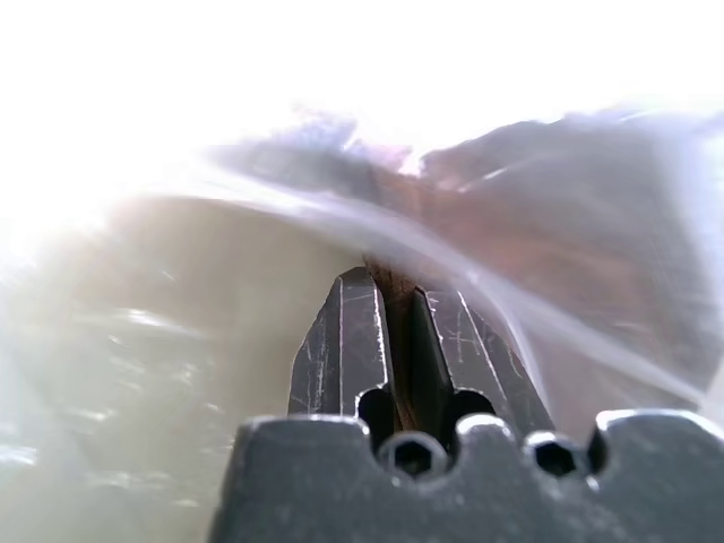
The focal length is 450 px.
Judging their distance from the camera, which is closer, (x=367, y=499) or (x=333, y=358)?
(x=367, y=499)

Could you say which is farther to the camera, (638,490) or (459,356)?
(459,356)

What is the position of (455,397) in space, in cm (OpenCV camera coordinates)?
(1.4, 1.8, 6.3)

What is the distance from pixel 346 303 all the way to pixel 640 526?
0.155 feet

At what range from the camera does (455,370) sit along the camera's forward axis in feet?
0.214

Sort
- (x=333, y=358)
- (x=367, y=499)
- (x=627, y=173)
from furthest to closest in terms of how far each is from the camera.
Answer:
1. (x=627, y=173)
2. (x=333, y=358)
3. (x=367, y=499)

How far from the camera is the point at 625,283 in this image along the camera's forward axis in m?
0.124

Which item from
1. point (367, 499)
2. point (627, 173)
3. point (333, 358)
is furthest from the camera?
point (627, 173)

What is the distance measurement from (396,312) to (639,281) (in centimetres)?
8.3

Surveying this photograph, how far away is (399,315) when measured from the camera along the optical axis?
83 mm

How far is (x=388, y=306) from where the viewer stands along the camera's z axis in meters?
0.084

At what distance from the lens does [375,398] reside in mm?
61

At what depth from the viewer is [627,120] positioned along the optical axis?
141mm

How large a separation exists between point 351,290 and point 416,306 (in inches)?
0.48

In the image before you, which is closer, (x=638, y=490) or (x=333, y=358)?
(x=638, y=490)

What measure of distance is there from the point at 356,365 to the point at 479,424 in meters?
0.018

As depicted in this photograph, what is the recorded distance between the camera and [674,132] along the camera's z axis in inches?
5.53

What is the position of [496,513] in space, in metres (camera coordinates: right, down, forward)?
(0.013, 0.023, 0.041)

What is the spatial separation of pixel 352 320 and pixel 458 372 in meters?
0.018

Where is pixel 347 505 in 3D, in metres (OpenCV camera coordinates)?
(-0.001, 0.022, 0.042)

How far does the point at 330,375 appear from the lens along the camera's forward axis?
2.47 inches

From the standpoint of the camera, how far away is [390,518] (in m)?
0.041
